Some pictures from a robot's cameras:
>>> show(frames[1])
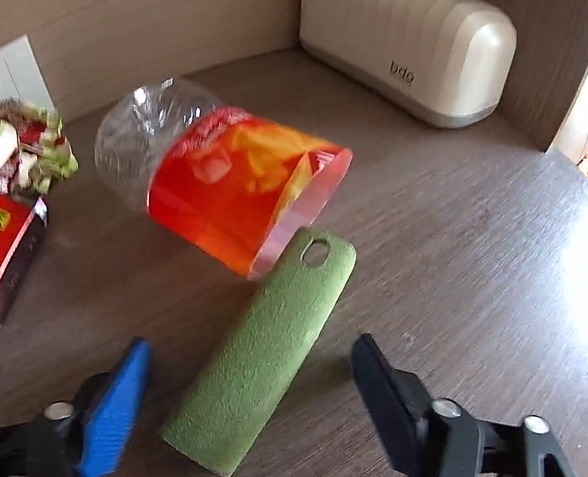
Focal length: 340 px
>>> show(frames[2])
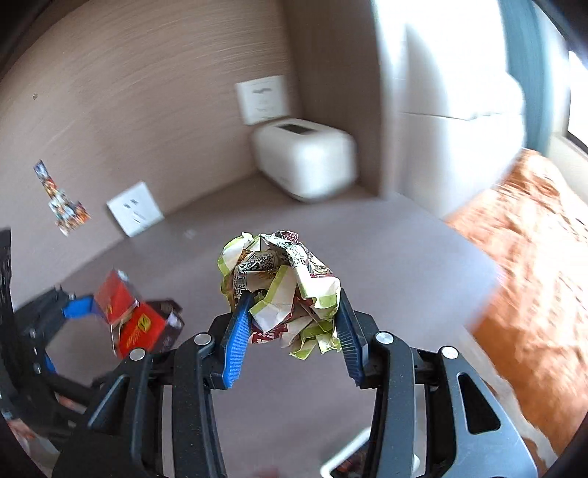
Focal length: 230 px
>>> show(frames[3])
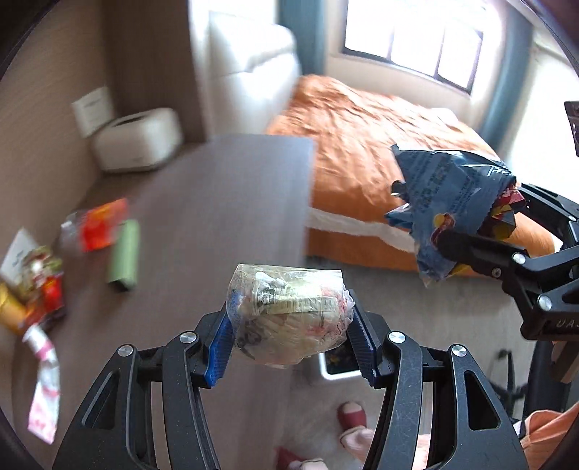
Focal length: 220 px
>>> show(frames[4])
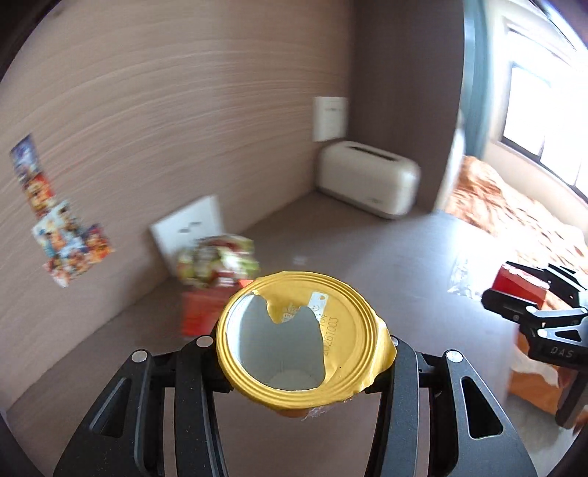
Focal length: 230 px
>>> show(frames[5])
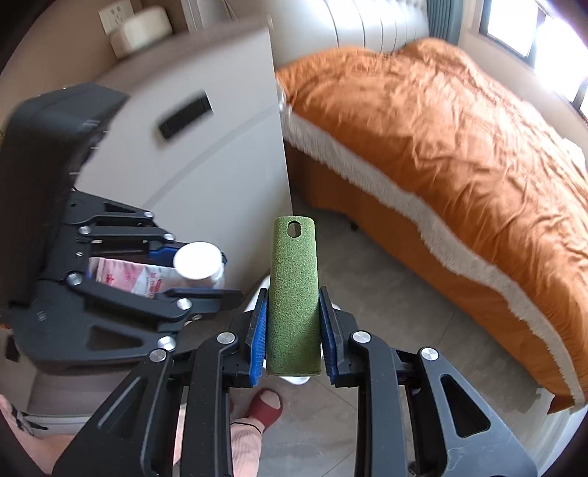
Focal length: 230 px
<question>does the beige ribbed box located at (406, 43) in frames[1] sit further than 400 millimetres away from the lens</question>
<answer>no</answer>
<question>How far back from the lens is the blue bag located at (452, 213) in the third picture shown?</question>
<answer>roughly 101 millimetres</answer>
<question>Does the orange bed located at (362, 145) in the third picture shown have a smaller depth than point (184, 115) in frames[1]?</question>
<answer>no</answer>
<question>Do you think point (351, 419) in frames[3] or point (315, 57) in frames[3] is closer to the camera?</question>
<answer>point (351, 419) in frames[3]</answer>
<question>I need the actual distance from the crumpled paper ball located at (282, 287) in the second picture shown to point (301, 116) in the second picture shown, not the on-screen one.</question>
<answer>roughly 397 millimetres</answer>
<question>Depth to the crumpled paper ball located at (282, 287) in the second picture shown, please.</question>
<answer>roughly 97 millimetres</answer>
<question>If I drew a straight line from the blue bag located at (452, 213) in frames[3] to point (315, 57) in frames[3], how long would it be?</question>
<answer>roughly 2277 millimetres</answer>
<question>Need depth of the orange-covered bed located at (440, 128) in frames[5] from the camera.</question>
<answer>roughly 448 millimetres</answer>
